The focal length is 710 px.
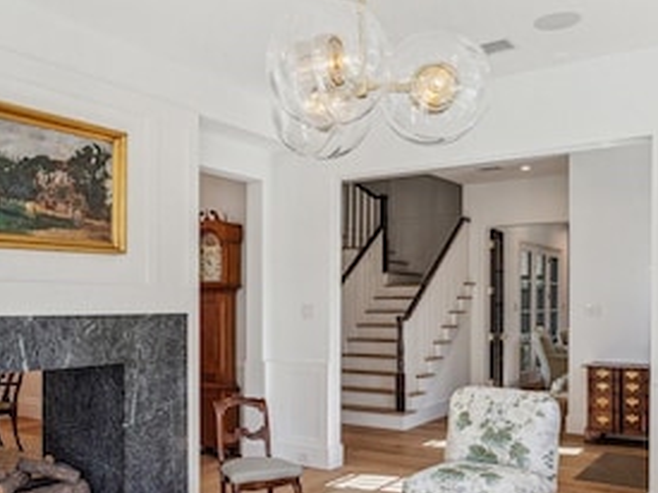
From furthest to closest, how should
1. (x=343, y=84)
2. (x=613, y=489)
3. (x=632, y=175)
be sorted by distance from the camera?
(x=632, y=175)
(x=613, y=489)
(x=343, y=84)

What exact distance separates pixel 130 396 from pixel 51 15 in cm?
227

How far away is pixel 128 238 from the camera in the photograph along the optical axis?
4.38 metres

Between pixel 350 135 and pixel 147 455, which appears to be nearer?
pixel 350 135

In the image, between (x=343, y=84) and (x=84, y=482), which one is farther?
(x=84, y=482)

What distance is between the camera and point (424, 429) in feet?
25.8

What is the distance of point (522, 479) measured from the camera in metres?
3.44

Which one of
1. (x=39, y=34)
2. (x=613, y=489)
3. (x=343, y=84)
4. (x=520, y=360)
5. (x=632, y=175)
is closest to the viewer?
(x=343, y=84)

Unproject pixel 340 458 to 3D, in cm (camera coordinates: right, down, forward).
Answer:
(10, 187, 609)

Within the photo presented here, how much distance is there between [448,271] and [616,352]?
2.30 meters

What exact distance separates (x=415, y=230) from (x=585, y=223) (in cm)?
282

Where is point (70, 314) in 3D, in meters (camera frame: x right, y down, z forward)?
(-1.51, 0.40, 3.99)

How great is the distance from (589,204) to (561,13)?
4031 millimetres

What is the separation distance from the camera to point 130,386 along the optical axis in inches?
171

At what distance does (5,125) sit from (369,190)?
6.69m

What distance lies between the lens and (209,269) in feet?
21.7

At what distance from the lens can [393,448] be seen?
6.75 meters

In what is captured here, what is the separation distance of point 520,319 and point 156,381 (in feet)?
23.2

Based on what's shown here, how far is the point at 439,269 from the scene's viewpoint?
354 inches

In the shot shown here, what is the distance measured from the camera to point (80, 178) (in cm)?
409

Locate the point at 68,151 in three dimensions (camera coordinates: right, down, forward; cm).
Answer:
(-150, -53, 402)

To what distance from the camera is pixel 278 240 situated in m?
6.32
